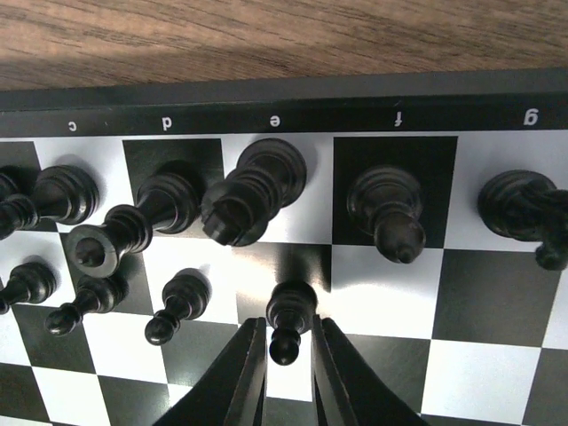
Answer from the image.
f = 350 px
Which is nearer to the camera, would you say: the spot at (249, 194) or the spot at (313, 153)?
spot at (249, 194)
Of the spot at (345, 362) and the spot at (151, 277), which one is farther from the camera?
spot at (151, 277)
Please tell me the depth of the spot at (335, 51) as seen from the camera. Measure in centimetres. Roughly is fine. Leave out the unit.
10
depth of the spot at (472, 106)
Measure in centimetres. Roughly is fine. Leave out the unit.
8
How long would a straight line from the spot at (313, 153) to the spot at (345, 362) be? Measure in centimetres. Roughly is fine. Leave out the unit.
5
Using depth, how far is the spot at (493, 28) from the spot at (249, 194)? Measure in centimetres. Roughly is fine. Leave out the unit.
8
